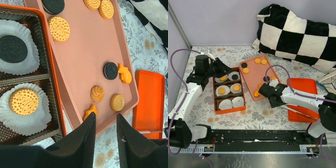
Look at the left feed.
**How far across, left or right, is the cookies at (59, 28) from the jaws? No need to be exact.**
Left by 9 cm.

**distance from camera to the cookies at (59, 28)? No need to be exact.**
32 cm.

